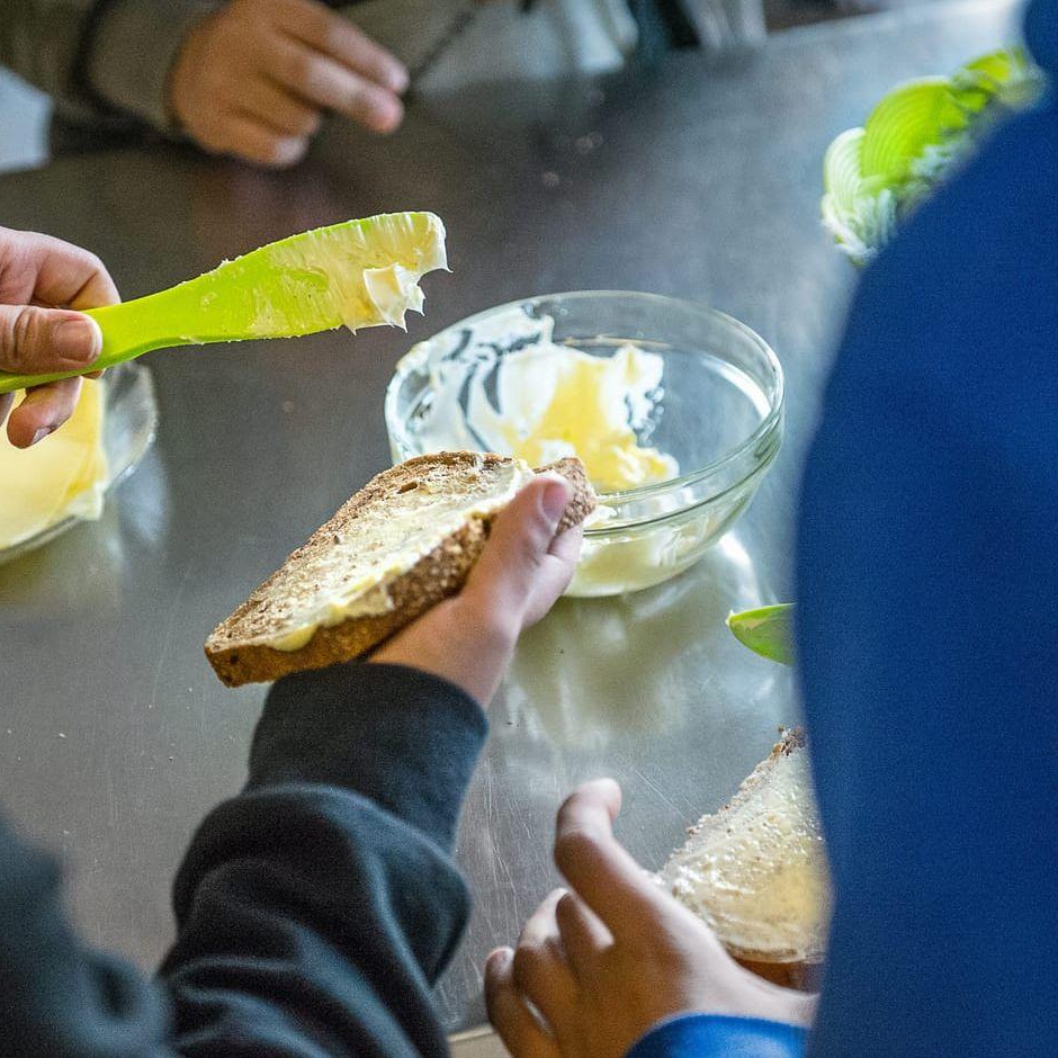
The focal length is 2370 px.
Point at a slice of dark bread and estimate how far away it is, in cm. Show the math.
Location: (379, 563)
Opposite edges: (217, 668), (572, 458)
Apparent span = √((572 − 217)² + (668 − 458)²) = 412 px
Real span ≈ 13.0 cm
Distance = focal length × real span / apparent span = 2370 × 13.0 / 412 = 74.8 cm
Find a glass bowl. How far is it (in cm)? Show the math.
Location: (675, 423)
Opposite edges: (405, 356), (770, 464)
Apparent span = √((770 − 405)² + (464 − 356)²) = 381 px
Real span ≈ 14.5 cm
Distance = focal length × real span / apparent span = 2370 × 14.5 / 381 = 90.2 cm
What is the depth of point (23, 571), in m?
0.88
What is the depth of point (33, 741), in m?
0.81
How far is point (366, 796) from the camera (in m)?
0.68
